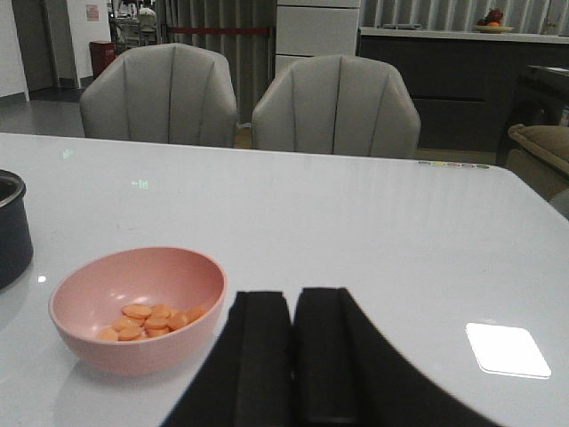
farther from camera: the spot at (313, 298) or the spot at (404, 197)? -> the spot at (404, 197)
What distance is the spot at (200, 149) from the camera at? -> roughly 36.0 in
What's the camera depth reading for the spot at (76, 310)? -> roughly 13.9 in
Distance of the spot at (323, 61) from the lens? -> roughly 51.0 in
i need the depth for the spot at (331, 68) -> roughly 50.9 in
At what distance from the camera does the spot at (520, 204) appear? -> roughly 27.1 in
